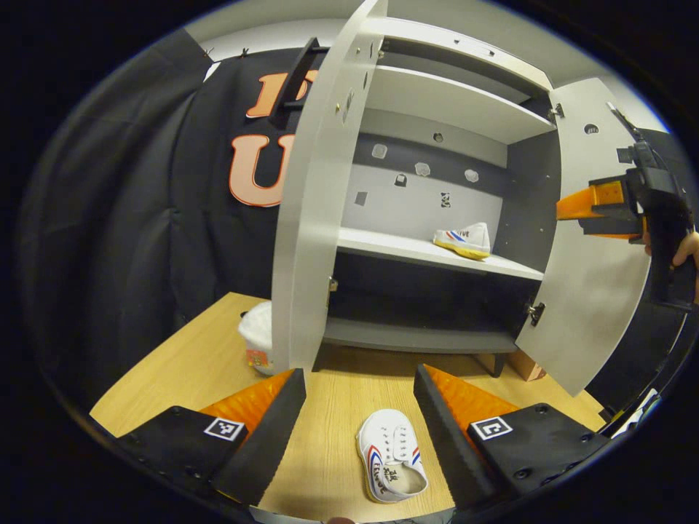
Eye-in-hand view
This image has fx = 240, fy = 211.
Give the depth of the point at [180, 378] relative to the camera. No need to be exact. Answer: about 332 millimeters
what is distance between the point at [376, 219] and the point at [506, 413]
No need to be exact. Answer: about 619 millimeters
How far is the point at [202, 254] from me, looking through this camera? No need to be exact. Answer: about 775 millimeters
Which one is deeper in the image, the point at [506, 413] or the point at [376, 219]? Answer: the point at [376, 219]
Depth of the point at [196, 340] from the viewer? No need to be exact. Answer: about 482 millimeters
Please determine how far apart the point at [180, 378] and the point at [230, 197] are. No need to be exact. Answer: about 683 millimeters
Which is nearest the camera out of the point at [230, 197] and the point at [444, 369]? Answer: the point at [444, 369]
